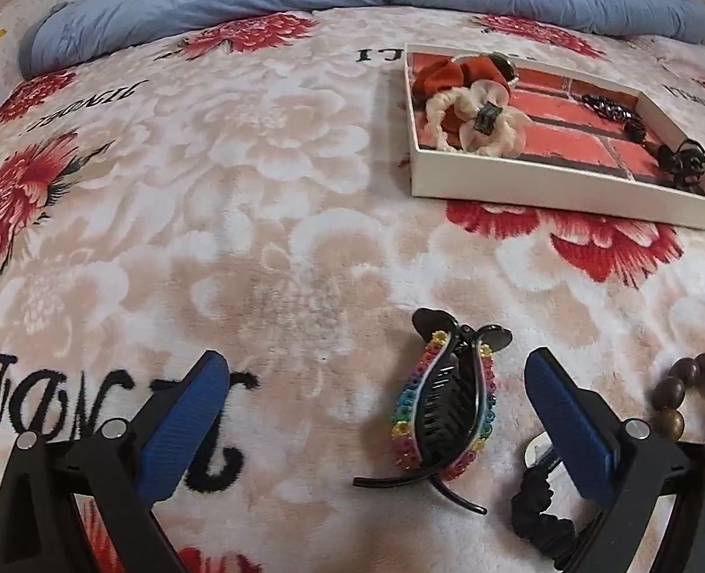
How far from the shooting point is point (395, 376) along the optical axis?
0.157 m

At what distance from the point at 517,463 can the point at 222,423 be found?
12.7cm

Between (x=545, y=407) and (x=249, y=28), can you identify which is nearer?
(x=545, y=407)

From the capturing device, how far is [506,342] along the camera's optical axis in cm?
15.2

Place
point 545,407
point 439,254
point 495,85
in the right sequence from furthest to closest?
1. point 495,85
2. point 439,254
3. point 545,407

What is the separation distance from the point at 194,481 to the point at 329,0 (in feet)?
2.672

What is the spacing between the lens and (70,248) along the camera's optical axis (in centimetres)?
20.5

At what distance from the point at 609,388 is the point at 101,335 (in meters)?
0.268

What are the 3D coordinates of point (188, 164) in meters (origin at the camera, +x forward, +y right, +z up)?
(0.254, -0.130, 0.093)

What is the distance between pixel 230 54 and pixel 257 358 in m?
0.475

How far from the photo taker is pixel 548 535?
0.316 ft

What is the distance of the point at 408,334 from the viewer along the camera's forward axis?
0.557ft

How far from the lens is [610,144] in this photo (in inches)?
10.78

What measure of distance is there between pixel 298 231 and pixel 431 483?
0.151 m

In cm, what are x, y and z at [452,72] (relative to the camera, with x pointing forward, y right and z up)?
(25.5, 8.2, 17.6)

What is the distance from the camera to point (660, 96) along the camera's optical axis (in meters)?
0.376

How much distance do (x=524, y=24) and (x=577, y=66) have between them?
28.8 centimetres

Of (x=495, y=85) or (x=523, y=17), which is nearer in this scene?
(x=495, y=85)

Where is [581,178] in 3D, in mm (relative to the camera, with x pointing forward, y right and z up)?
(190, 145, 66)

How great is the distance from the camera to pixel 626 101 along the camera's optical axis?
0.329m

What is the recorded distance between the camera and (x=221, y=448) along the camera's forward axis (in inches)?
5.39

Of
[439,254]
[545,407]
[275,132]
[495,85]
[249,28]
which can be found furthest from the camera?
[249,28]
